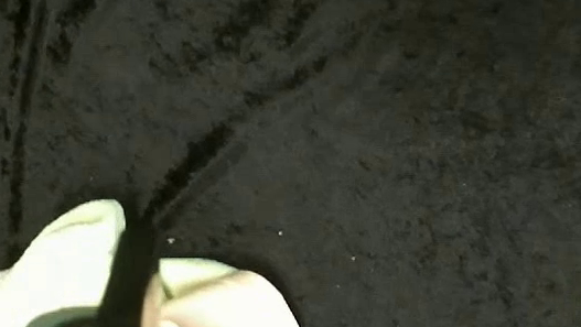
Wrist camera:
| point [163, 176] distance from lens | 54.1 cm. |
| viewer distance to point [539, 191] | 53.4 cm. |
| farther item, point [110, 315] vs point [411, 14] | Point [411, 14]. |
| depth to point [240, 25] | 50.1 cm. |
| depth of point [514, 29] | 49.6 cm. |
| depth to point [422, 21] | 49.6 cm. |
